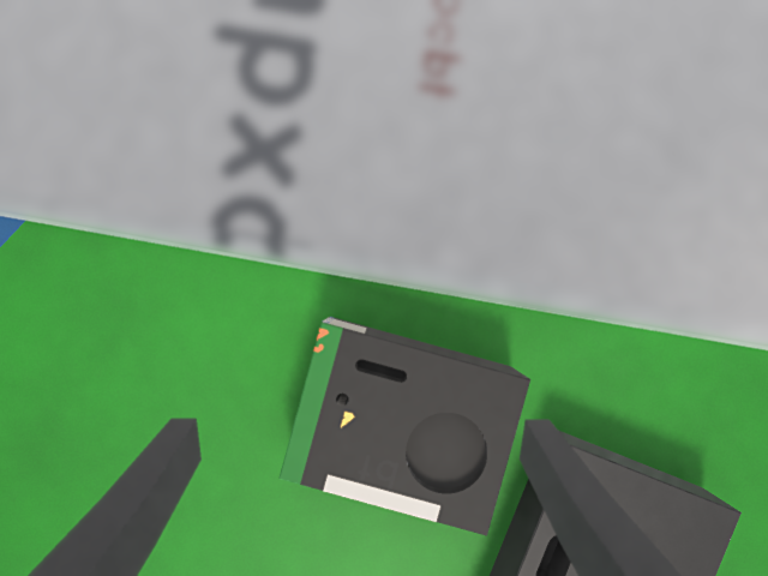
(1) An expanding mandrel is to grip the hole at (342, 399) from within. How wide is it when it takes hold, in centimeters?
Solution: Approx. 0.5 centimeters
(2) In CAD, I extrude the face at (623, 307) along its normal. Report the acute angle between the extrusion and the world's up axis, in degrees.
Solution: Approx. 45°
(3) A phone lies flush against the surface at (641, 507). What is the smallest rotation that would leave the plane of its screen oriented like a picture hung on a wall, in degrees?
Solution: Approx. 90°
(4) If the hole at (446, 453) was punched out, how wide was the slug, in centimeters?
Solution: Approx. 3.0 centimeters
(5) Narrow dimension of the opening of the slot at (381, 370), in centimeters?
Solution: Approx. 0.5 centimeters
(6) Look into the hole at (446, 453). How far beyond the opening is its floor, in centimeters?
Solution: Approx. 0.4 centimeters
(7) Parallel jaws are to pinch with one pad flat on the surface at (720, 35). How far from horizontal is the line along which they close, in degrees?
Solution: Approx. 90°
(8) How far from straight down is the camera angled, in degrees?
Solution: Approx. 1°
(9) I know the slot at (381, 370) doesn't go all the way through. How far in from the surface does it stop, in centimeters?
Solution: Approx. 0.7 centimeters
